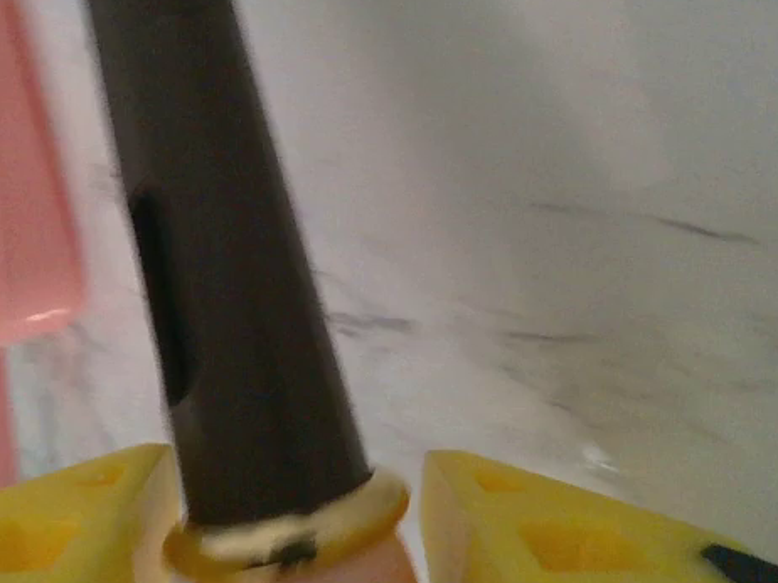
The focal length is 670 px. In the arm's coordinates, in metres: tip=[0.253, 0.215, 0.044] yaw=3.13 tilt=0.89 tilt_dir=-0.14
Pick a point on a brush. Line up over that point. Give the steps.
Brush: pixel (213, 235)
Spot straight below the gripper: (444, 398)
Gap right in the image ≈ -0.005 m
Gap up in the image ≈ 0.037 m
Image right, in the arm's axes = (cos(yaw), sin(yaw)) = (cos(3.13), sin(3.13)) = (-1.000, 0.012)
Image up, in the arm's axes = (-sin(yaw), cos(yaw)) = (-0.012, -1.000)
Move = gap right × image right + gap up × image up = -0.005 × (-1.000, 0.012) + 0.037 × (-0.012, -1.000) = (0.005, -0.037) m
Goal = tip + move = (0.253, 0.215) + (0.005, -0.037) = (0.258, 0.178) m
Length of the move = √(0.005² + (-0.037)²) = 0.037 m
Already lined up (within 0.02 m)? 0.037 ≥ 0.02, so no
